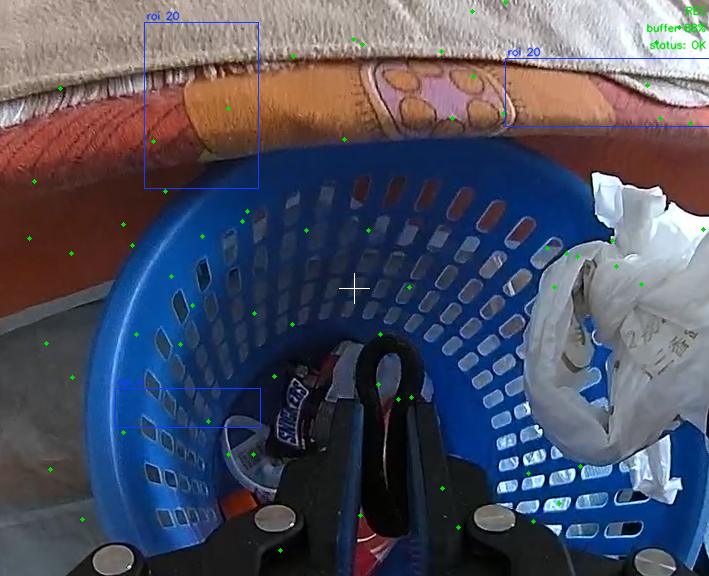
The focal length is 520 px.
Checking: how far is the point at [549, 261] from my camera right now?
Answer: I'd say 259mm.
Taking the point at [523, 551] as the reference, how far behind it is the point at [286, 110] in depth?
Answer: The point at [286, 110] is farther by 75mm.
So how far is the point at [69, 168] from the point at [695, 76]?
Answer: It's about 283mm.
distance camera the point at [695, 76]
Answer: Approximately 215mm.
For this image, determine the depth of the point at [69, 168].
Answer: Close to 125mm.
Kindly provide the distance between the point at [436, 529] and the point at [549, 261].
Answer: About 210mm apart.
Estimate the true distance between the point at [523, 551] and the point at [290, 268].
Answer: Just about 237mm.
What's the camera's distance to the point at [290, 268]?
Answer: About 290mm from the camera.
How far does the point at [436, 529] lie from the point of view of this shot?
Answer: That's 76mm.
